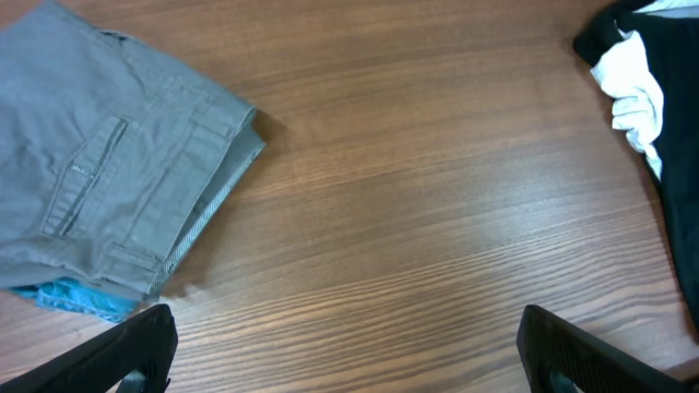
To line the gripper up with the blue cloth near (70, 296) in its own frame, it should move 10 inches left and 6 inches down.
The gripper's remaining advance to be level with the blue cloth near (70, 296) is 7 inches.
